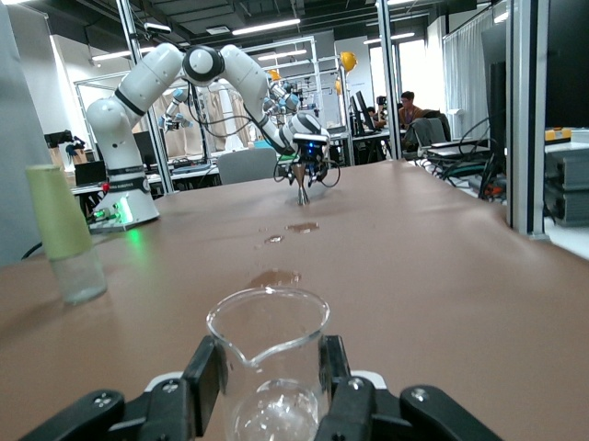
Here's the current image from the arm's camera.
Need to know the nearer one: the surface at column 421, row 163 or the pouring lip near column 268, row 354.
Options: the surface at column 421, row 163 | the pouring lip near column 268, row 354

the pouring lip near column 268, row 354

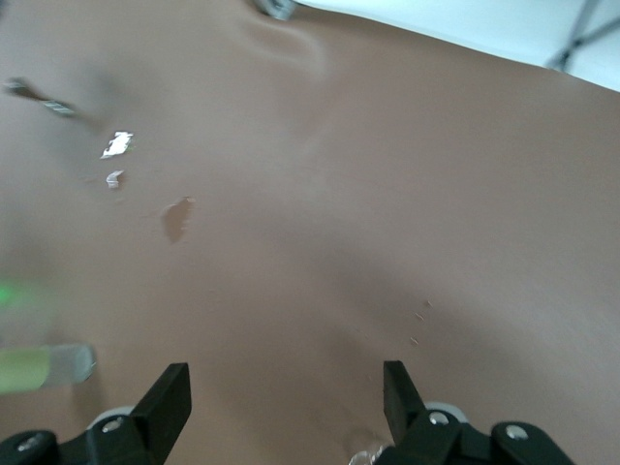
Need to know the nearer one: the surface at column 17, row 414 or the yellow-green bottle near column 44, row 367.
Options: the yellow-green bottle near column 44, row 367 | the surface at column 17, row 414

the yellow-green bottle near column 44, row 367

